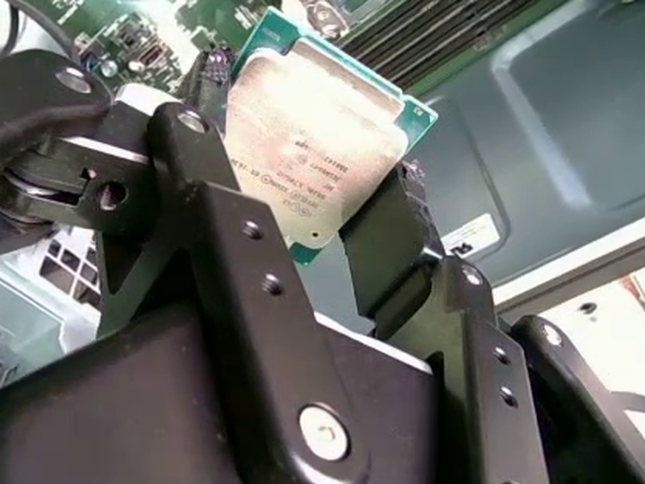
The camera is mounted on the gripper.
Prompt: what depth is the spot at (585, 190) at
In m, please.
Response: 0.224 meters

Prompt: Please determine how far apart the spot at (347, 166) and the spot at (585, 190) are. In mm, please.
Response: 112 millimeters

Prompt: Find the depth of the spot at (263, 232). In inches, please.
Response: 3.7 inches

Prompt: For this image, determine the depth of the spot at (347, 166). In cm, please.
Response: 15.2 centimeters

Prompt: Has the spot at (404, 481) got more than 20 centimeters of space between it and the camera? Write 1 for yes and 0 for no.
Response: 0

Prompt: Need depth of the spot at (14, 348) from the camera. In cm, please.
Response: 31.4 centimeters

